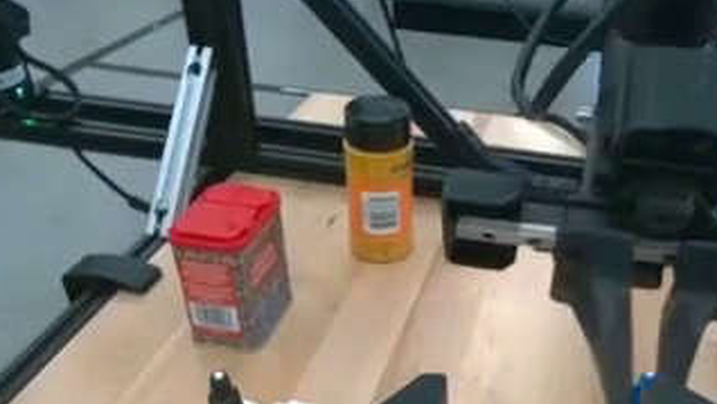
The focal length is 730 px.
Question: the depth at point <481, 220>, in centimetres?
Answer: 30.8 cm

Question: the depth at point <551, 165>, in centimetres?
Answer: 61.9 cm

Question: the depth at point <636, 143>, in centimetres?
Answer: 26.5 cm

